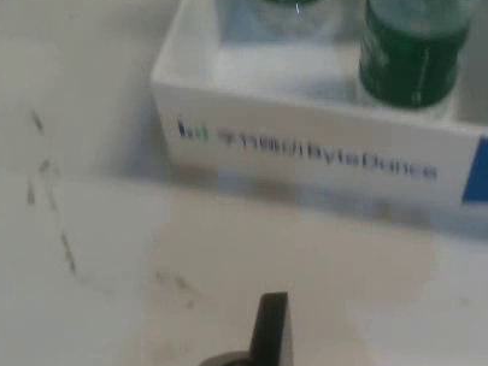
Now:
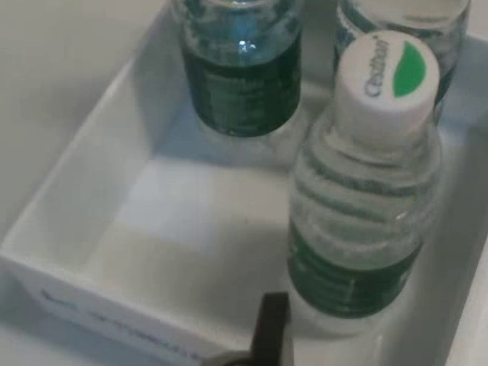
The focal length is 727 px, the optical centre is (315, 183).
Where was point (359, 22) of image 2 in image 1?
out of view
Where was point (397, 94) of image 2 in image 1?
out of view
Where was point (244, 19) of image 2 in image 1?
out of view
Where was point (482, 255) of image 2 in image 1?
out of view
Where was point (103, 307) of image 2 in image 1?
[235, 115]
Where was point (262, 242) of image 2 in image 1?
[328, 91]
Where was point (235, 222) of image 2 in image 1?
[302, 80]
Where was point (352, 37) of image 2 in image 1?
out of view
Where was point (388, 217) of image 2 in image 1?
out of view
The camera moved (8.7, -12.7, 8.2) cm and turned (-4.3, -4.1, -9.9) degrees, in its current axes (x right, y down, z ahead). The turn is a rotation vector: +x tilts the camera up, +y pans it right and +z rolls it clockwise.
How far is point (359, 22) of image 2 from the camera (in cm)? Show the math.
Same point in image 1: out of view, so can't triangulate
Estimated depth: about 32.6 cm
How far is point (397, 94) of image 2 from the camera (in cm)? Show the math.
Same point in image 1: out of view, so can't triangulate
Estimated depth: about 22.6 cm
